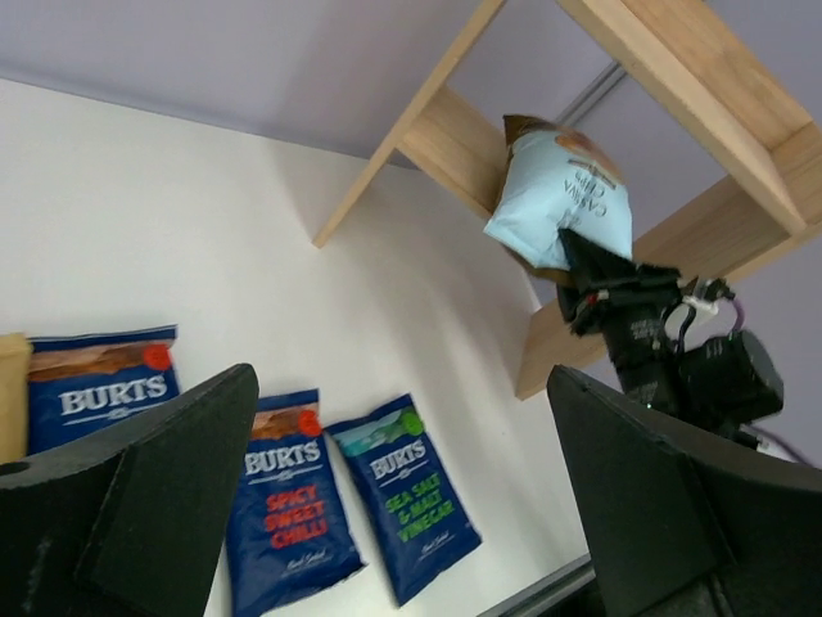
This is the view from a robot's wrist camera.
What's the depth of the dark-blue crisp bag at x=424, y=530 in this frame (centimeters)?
54 cm

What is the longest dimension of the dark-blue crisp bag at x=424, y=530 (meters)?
0.19 m

